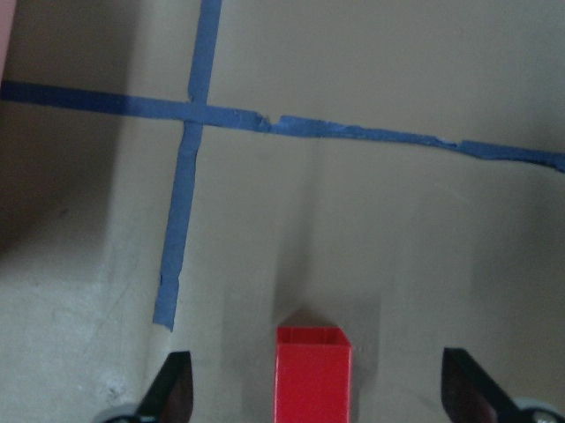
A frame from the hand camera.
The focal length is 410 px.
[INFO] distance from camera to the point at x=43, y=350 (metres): 0.197
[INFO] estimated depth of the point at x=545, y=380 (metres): 0.200
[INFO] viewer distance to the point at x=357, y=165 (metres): 0.202
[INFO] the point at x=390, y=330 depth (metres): 0.199
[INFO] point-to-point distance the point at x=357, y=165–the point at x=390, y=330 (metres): 0.082
